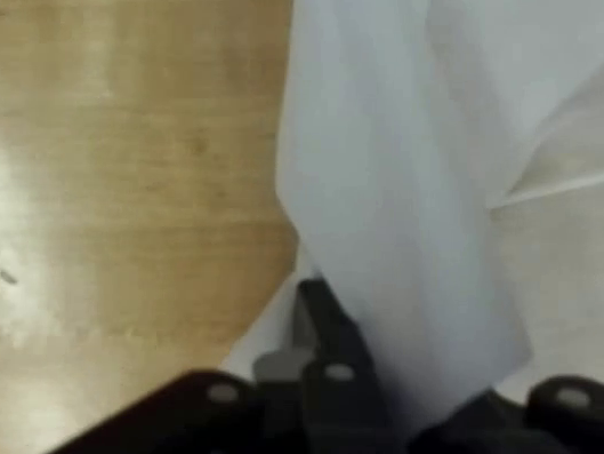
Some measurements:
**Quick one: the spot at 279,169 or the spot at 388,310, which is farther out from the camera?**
The spot at 279,169

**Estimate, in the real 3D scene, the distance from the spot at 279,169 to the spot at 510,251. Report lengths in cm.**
4.9 centimetres

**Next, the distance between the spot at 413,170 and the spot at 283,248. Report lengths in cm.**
3.9 centimetres

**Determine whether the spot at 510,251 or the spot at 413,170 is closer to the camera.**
The spot at 413,170

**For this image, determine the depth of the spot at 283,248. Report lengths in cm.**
17.8 centimetres

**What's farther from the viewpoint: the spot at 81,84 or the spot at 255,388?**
The spot at 81,84

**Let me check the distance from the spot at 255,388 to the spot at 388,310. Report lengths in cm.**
3.4 centimetres

